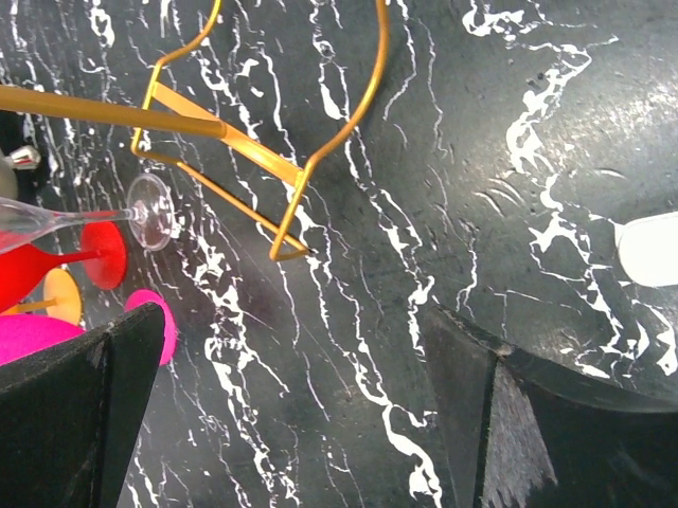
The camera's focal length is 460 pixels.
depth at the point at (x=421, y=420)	30.3 cm
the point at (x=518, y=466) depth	8.3 cm
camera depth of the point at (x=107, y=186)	43.8 cm
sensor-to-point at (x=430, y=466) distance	30.4 cm
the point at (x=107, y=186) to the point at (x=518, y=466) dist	45.1 cm
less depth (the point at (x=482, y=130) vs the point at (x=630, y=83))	the point at (x=630, y=83)
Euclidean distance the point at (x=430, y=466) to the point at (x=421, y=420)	3.1 cm
